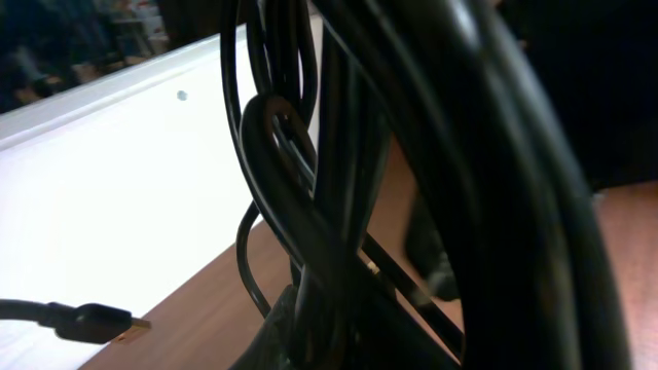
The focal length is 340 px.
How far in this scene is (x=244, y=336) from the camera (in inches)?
21.80

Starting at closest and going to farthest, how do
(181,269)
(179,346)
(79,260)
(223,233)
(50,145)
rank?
(50,145) < (79,260) < (179,346) < (181,269) < (223,233)

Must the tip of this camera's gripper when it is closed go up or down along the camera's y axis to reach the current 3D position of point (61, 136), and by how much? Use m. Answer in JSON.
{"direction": "up", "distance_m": 0.103}

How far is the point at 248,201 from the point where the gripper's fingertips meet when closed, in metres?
0.669

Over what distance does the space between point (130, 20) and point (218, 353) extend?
106.33 inches

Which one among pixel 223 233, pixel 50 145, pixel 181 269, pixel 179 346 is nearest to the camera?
pixel 50 145

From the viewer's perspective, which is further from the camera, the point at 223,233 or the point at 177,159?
the point at 223,233

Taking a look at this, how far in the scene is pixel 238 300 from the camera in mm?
616

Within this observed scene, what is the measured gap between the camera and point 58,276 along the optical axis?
0.502 m

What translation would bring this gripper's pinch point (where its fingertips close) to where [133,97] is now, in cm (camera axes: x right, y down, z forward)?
(-30.5, -17.1, 42.0)

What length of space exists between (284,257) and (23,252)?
0.405 m

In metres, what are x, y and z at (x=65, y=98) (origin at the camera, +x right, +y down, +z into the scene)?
(-0.391, -0.130, 0.489)

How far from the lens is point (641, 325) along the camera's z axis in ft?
1.500

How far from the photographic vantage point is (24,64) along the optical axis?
203.3 cm

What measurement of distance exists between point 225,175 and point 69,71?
2291 mm

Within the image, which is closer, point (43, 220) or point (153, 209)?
point (43, 220)

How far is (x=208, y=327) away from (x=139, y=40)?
2.630 metres

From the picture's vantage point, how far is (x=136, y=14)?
2.431 metres

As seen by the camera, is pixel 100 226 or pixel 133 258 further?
pixel 133 258

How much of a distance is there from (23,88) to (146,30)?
0.892 m

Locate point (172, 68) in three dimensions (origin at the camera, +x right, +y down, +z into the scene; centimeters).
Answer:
(-26.5, -19.8, 56.0)

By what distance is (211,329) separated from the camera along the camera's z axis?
0.576 m

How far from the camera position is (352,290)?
71 mm

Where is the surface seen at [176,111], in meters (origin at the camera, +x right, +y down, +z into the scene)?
(-0.262, -0.127, 0.569)

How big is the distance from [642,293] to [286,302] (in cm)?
64.2

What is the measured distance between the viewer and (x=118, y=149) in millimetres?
518
